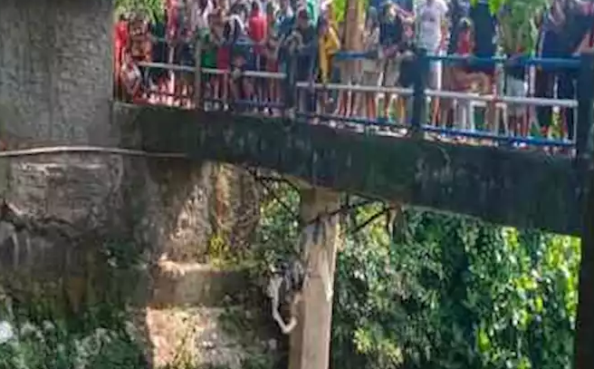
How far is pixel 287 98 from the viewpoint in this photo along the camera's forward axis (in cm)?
970

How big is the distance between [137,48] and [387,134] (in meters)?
5.18

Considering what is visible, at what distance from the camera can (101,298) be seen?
11890mm

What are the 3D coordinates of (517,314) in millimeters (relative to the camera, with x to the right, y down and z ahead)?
(2839, 1672, 13457)

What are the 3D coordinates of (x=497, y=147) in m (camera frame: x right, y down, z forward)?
(1.40, -0.26, 7.29)

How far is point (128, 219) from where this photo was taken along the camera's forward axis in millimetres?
12190

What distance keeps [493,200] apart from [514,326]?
6601 millimetres

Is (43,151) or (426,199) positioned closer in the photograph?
(426,199)

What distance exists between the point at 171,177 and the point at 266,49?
249 cm

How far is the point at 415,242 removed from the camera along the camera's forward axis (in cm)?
1334

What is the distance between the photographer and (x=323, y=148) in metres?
9.16

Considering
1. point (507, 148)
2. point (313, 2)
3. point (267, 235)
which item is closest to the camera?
point (507, 148)

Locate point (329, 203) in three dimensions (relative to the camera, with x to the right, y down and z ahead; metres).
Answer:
(0.31, 0.19, 10.04)

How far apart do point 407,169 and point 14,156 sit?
530 cm

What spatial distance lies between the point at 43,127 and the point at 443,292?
5469mm

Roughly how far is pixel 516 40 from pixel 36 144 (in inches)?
329

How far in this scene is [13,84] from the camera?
453 inches

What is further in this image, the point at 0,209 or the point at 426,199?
the point at 0,209

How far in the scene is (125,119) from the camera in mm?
12110

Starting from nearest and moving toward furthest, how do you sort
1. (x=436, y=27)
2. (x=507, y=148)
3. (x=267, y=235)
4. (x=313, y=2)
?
(x=507, y=148) → (x=436, y=27) → (x=313, y=2) → (x=267, y=235)

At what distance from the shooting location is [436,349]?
13.1 m

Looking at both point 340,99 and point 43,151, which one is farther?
point 43,151

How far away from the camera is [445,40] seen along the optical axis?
9.42 m
